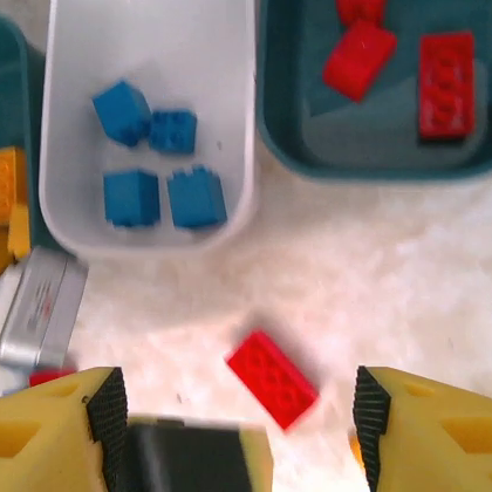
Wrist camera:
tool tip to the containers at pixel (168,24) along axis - 35.4 centimetres
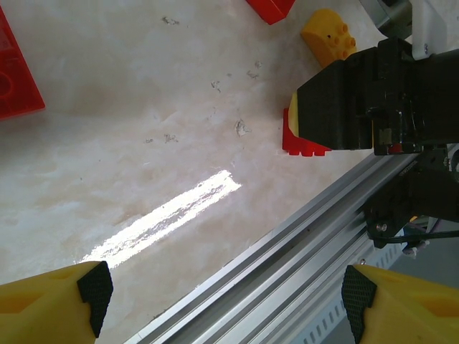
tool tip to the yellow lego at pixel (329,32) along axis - 21.4 centimetres
